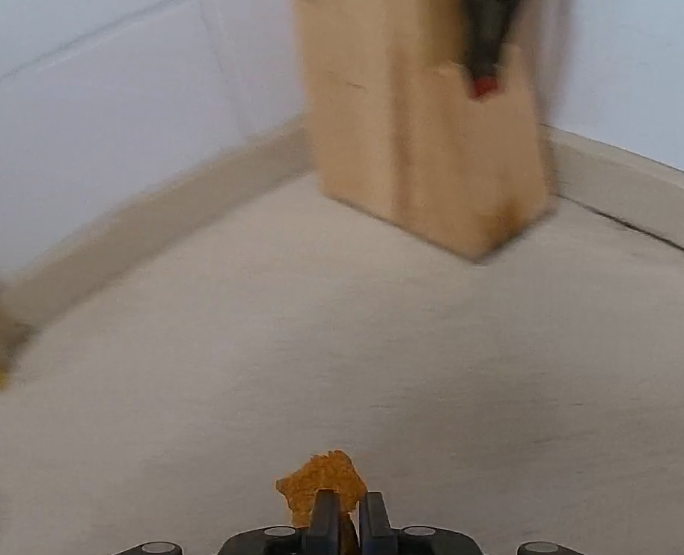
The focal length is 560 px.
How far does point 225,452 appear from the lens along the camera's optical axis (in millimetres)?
242

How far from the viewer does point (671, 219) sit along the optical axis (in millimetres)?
278

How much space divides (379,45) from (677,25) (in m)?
0.156

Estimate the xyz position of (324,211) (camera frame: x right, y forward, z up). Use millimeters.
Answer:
(-12, 396, 47)

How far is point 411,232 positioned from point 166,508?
0.214m

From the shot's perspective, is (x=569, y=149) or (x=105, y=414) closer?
(x=105, y=414)

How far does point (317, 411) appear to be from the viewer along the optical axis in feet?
0.816

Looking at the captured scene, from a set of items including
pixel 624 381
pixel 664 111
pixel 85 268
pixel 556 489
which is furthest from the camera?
pixel 85 268

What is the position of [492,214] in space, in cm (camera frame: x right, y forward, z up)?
(8.2, 29.9, 3.6)

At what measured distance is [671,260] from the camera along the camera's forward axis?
27.4 centimetres

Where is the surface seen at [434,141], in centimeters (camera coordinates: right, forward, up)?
(4.7, 28.2, 7.1)

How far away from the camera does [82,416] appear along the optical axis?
0.285 m

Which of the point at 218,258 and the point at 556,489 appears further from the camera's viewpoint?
the point at 218,258

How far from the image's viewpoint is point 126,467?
248 millimetres

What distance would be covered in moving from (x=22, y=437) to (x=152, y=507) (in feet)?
0.393

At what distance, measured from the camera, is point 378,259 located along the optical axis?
332 mm

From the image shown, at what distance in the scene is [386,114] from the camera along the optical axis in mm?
300

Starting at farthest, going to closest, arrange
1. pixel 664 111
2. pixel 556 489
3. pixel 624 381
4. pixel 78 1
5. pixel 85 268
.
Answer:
pixel 85 268
pixel 78 1
pixel 664 111
pixel 624 381
pixel 556 489

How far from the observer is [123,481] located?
0.241 meters

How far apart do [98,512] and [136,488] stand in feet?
0.075

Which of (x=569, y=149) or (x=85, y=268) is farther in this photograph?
(x=85, y=268)

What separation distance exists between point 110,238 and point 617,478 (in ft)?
1.163

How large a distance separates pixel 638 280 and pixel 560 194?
0.093m
